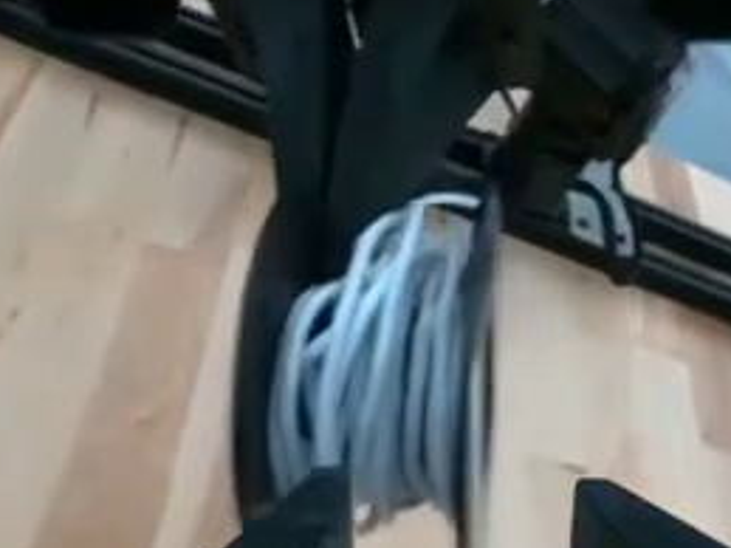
estimated depth of pixel (455, 326) (millimetres) = 140
pixel (182, 122) distance from lens (millimetres) = 554
pixel (613, 509) depth (from camera) (millimetres) = 92
pixel (63, 442) vs pixel (452, 105) farther = pixel (63, 442)
depth order pixel (148, 15) vs pixel (320, 131) - farther = pixel (148, 15)
estimated 3D distance, pixel (613, 509) to pixel (63, 442) (millimetres) = 338
distance from pixel (320, 131) to pixel (452, 105) (millimetres) = 36
